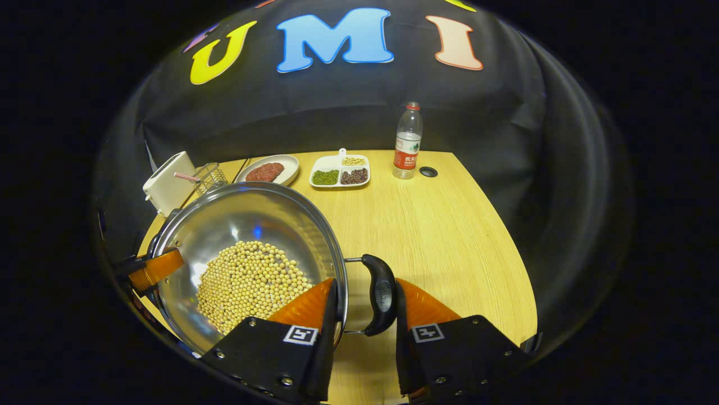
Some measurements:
**Estimate the extra distance from the camera to pixel <219, 130> compared with pixel <502, 284>. Answer in inches. No need to be exact.**
11

**Depth of pixel <356, 85> from the viewer? Answer in inches. No need to be exact.**
16

**Between pixel <337, 311> and pixel <446, 109>, which is nearer the lens?**
pixel <337, 311>

**How distant is pixel <243, 229> from pixel <353, 148>? Answer in inches. No need to be exact.**
19

